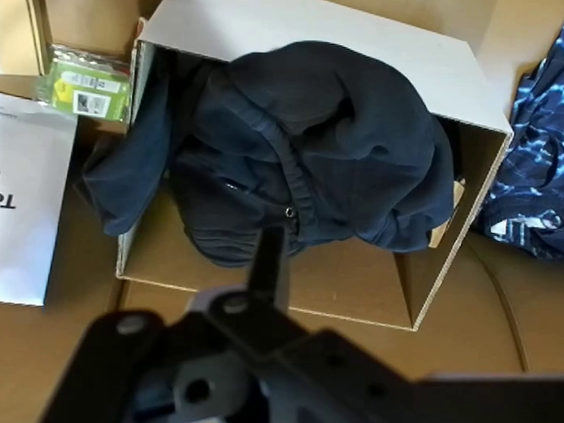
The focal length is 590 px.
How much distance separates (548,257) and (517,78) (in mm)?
363

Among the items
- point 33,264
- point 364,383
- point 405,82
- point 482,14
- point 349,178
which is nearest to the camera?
point 364,383

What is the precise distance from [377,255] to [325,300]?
5.58 inches

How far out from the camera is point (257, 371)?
0.331ft

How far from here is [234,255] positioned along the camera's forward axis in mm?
752

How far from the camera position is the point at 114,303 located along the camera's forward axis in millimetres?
751

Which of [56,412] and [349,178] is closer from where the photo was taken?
[56,412]

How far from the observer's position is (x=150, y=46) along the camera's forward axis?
0.588 m

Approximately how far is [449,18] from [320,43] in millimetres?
372

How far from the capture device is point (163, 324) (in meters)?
0.114

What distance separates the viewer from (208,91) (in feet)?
1.973

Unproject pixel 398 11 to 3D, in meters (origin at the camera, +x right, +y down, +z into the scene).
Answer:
(0.164, -0.281, 0.805)

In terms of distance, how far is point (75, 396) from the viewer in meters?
0.094

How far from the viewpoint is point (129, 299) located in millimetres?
760

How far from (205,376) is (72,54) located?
77.1 centimetres

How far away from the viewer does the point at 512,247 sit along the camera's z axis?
41.63 inches

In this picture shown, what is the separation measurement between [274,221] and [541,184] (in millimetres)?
498

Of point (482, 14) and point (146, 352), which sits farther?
point (482, 14)

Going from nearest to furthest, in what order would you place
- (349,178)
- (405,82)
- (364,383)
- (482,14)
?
(364,383) < (405,82) < (349,178) < (482,14)

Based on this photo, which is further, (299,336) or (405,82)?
(405,82)

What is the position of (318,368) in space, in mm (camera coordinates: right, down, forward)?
(6, 24, 90)

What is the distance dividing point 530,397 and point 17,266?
71.1 centimetres

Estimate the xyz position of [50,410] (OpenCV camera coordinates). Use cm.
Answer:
(-3.4, 2.9, 9.2)
